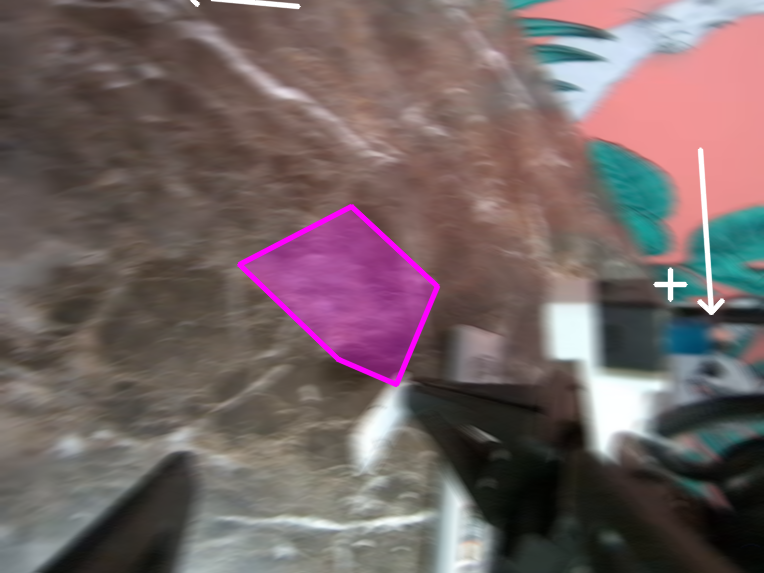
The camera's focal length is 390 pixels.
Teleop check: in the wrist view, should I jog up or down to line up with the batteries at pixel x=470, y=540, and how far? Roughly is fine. 231 millimeters down
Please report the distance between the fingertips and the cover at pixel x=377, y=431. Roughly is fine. Approx. 129 millimeters
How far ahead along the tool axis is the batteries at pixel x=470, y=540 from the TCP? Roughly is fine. Approx. 110 millimeters
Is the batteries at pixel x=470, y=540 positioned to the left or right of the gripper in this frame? Right
